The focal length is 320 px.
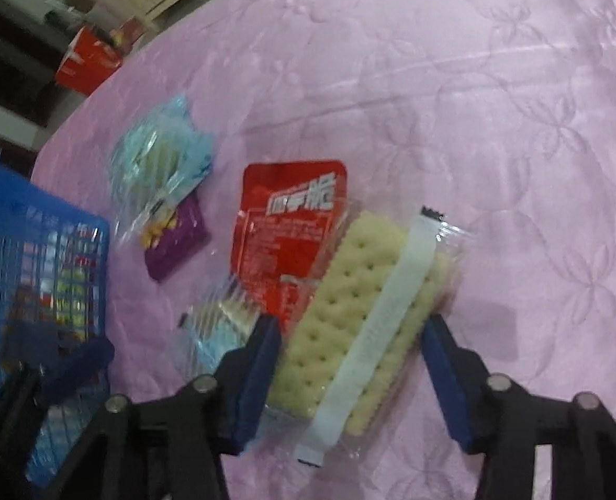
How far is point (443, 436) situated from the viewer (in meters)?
0.107

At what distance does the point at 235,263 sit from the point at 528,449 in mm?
143

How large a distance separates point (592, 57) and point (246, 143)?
0.206 m

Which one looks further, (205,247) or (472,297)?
(205,247)

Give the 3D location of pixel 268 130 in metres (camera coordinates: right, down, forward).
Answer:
(-0.024, -0.067, 0.173)

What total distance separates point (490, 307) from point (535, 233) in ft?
0.117

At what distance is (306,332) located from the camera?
11.2cm

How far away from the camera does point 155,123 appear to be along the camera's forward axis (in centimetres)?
17.1

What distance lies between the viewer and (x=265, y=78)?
0.183 m

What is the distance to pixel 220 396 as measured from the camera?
0.247ft

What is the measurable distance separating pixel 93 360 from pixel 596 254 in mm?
247

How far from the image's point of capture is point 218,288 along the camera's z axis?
0.166m

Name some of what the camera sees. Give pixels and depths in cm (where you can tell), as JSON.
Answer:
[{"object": "basket", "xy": [35, 250]}, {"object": "clear cracker pack", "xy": [370, 318]}, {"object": "red pouch", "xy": [287, 229], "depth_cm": 14.6}]

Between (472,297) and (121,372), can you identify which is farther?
(121,372)

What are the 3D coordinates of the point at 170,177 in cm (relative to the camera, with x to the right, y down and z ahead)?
(-8.0, -4.0, 16.9)

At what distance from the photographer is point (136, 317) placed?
0.199 metres

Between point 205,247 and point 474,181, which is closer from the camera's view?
point 474,181

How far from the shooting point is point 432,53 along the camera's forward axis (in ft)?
0.447
